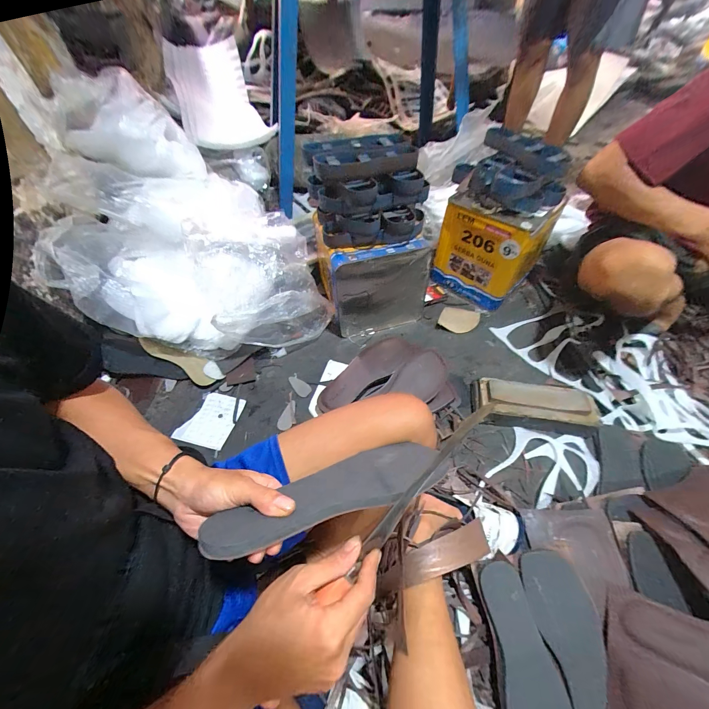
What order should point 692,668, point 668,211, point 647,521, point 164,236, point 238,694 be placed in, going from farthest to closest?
point 164,236 > point 668,211 > point 647,521 > point 692,668 > point 238,694

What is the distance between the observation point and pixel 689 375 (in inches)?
28.05

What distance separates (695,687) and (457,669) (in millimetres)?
305

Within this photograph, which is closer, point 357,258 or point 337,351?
point 357,258

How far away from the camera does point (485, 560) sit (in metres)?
0.467

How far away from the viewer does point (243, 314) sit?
2.190 feet

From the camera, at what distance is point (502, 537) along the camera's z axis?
0.471 metres

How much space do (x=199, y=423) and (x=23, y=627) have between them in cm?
44.1

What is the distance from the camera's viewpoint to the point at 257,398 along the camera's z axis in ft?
2.396

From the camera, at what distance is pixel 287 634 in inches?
9.30

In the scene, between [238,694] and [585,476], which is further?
[585,476]

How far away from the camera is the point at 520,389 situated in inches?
25.65

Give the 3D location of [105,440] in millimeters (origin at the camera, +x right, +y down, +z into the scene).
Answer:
(-258, 90, 316)

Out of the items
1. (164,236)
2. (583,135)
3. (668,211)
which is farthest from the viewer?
(583,135)

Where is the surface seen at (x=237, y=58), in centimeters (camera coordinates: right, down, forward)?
(-69.0, -174.3, 179.3)

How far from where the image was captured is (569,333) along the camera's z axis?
2.663 ft

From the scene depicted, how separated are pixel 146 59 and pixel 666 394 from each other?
2.388 meters

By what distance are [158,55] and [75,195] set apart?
5.055 feet

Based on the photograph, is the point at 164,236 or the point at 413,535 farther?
the point at 164,236

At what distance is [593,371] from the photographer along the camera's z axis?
2.430 ft

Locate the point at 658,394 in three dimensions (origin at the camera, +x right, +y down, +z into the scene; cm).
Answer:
(66.8, 8.8, 66.8)

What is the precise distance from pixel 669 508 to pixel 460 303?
0.606m

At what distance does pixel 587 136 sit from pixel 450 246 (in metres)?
1.470
